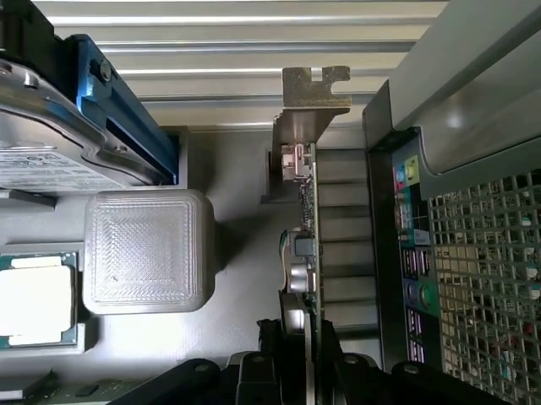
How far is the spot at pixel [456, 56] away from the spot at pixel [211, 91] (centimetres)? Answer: Approximately 15.8 centimetres.
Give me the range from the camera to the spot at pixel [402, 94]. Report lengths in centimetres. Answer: That's 16.5 centimetres.
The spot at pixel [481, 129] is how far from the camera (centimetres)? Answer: Close to 13.3 centimetres.
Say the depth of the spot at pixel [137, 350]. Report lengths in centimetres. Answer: 20.5 centimetres, roughly.
